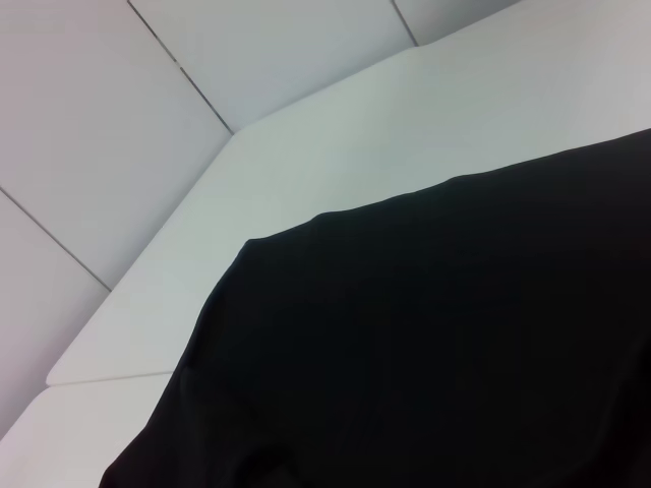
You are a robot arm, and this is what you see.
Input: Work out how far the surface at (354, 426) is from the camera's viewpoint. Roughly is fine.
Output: 42cm
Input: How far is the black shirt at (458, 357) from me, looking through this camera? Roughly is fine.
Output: 41cm
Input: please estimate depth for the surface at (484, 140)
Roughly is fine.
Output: 61cm
